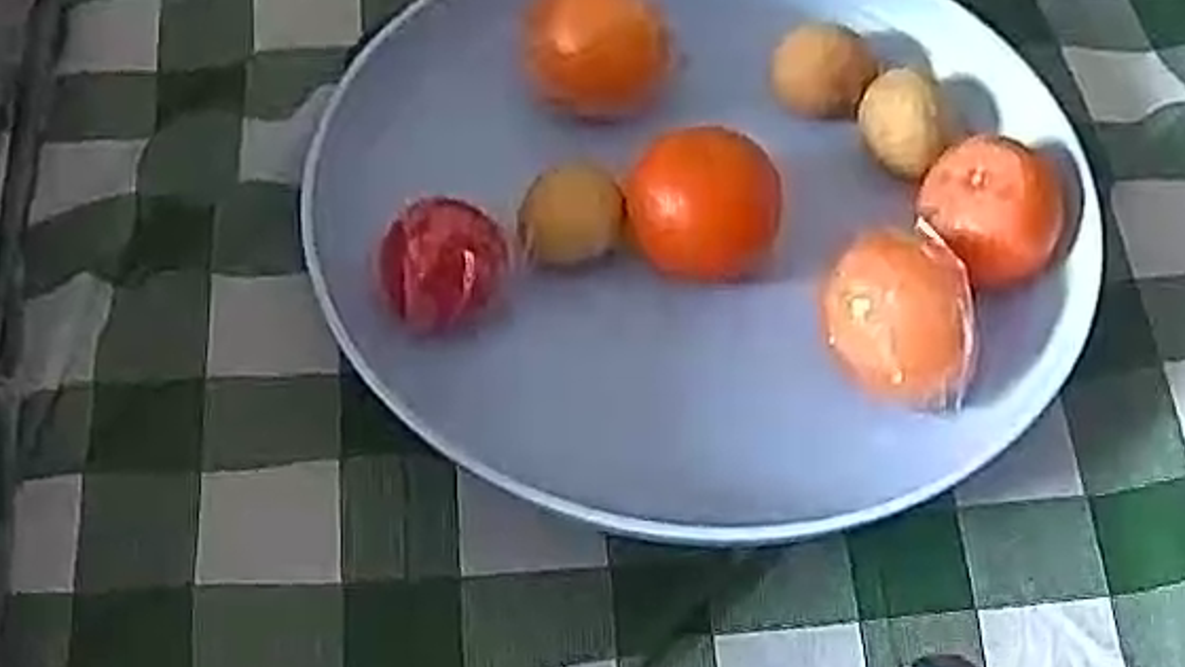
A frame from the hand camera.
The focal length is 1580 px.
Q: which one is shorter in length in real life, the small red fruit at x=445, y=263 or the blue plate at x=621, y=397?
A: the small red fruit
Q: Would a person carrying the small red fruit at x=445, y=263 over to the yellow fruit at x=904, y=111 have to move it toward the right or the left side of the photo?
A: right
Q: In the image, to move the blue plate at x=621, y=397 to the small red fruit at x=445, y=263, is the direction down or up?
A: up
